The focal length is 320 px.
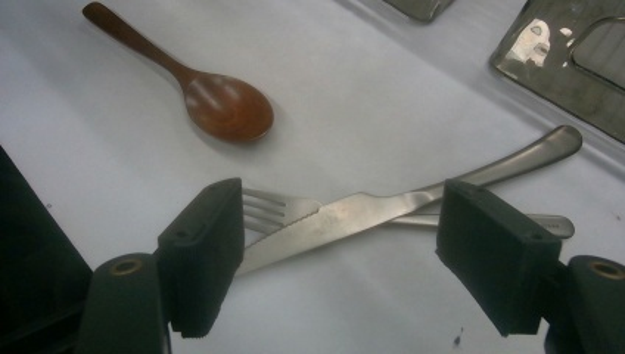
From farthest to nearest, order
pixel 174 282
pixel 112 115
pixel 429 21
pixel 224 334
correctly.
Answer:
1. pixel 429 21
2. pixel 112 115
3. pixel 224 334
4. pixel 174 282

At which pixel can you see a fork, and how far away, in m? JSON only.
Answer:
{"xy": [266, 211], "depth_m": 0.181}

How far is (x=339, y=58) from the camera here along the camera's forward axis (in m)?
0.222

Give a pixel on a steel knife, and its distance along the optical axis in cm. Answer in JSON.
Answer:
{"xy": [369, 214], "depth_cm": 17.3}

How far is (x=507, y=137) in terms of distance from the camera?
19.6 centimetres

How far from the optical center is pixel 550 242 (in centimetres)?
6.6

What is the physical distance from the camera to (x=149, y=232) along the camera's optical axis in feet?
0.589

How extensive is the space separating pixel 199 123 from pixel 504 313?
0.567 ft

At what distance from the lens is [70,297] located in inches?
6.99

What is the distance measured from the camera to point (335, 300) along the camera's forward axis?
164 mm

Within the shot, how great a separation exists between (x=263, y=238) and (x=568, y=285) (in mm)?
132

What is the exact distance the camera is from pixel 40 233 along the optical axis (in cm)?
18.1

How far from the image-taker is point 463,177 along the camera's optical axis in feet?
0.612

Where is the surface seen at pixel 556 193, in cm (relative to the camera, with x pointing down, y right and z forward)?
(1.0, 14.0, 18.3)

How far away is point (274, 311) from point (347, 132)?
0.112 metres

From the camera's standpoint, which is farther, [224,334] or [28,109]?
[28,109]

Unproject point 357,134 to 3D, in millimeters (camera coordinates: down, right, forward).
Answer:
(-26, 28, 199)

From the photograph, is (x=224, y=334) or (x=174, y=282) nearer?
(x=174, y=282)

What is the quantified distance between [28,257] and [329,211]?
17.1 cm
